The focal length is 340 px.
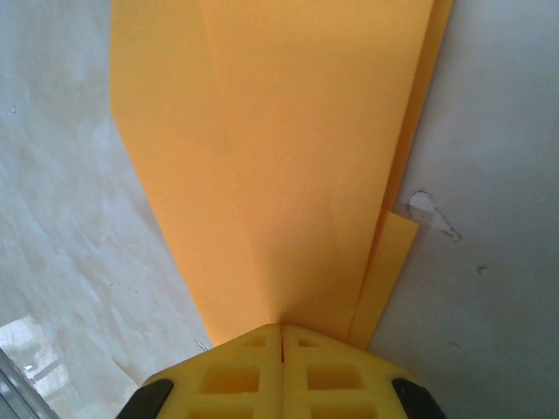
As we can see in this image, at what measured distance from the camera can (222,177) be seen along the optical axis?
0.093 metres

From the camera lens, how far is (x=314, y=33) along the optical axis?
6.9cm

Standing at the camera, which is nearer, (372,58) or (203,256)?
(372,58)

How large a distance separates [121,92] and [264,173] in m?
0.060

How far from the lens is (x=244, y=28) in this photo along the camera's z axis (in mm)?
79

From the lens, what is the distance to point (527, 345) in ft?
0.205

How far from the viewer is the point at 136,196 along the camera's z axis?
11.7 cm

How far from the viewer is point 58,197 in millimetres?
148

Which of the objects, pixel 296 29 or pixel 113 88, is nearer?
pixel 296 29

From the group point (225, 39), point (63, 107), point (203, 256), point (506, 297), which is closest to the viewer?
point (506, 297)

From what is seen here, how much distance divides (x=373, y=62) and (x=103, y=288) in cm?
13.4

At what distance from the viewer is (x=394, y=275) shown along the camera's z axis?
0.073 m

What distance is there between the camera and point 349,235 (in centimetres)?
7.6

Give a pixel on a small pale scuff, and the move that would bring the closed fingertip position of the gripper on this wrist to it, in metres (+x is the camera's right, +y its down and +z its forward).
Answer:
(430, 212), offset (0.029, -0.035, -0.026)

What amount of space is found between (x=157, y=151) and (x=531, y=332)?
0.338 ft

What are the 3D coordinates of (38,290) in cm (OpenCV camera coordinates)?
(-12.8, 4.1, 18.1)

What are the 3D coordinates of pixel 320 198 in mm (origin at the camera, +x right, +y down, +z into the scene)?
(9, -3, 78)

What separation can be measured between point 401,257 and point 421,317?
0.014 metres
